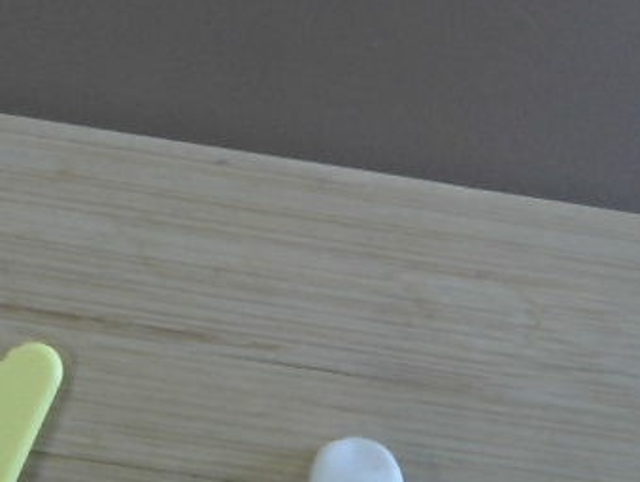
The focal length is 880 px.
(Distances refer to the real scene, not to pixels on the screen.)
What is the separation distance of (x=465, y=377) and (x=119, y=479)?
68mm

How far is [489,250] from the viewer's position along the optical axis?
0.18 meters

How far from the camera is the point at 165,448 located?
0.16 metres

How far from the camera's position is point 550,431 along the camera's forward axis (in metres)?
0.17

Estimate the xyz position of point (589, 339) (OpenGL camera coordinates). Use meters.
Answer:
(0.054, -0.020, -0.176)

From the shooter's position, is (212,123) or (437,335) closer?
(437,335)

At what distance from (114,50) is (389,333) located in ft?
0.29

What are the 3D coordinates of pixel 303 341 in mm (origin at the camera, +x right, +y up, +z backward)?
(-3, -19, -171)

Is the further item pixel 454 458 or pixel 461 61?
pixel 461 61

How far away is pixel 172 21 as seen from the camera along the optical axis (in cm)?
19.8

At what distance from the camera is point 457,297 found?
0.575ft

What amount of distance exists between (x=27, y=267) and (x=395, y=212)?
0.07 meters

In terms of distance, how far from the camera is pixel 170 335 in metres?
0.17

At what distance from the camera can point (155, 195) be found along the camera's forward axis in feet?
0.57

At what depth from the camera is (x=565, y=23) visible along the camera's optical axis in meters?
0.21

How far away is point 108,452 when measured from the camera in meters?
0.16

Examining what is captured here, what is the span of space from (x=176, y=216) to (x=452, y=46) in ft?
0.25

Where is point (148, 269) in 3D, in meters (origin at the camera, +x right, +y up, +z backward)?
(-0.033, -0.005, -0.171)

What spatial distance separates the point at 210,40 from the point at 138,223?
0.164ft

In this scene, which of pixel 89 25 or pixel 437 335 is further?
pixel 89 25

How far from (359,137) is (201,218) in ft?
0.14
